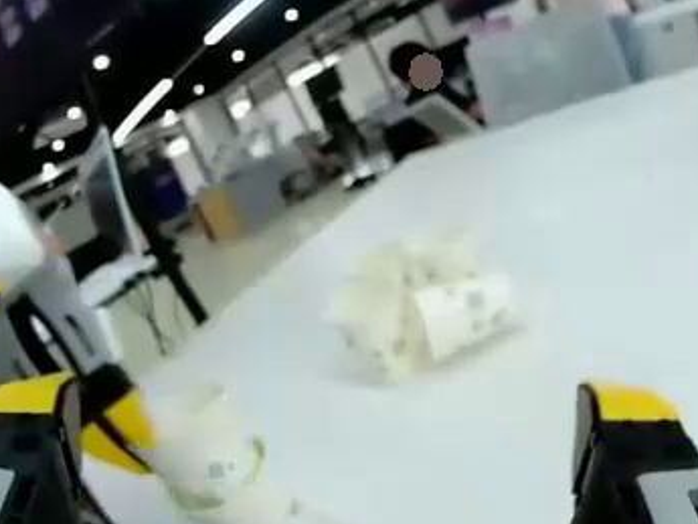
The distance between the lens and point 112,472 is 407 mm.
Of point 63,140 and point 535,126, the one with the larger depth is point 63,140.
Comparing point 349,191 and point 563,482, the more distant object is point 349,191.
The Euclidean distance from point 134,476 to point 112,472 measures 46 mm.
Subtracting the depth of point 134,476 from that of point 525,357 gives -60 mm.
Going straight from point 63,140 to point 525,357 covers 5965 mm.
